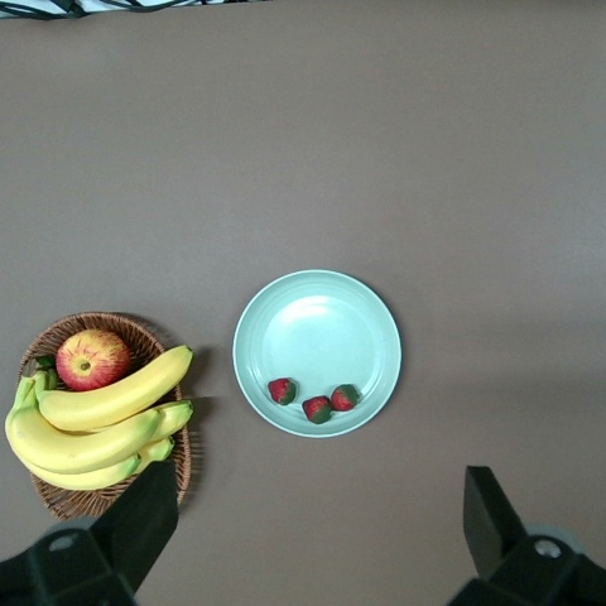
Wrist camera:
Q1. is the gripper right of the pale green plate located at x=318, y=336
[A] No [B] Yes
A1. B

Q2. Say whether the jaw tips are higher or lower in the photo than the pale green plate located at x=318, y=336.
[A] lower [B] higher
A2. A

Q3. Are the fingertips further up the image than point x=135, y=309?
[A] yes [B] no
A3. B

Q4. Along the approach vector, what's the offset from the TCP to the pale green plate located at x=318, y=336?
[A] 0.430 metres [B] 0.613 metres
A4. A

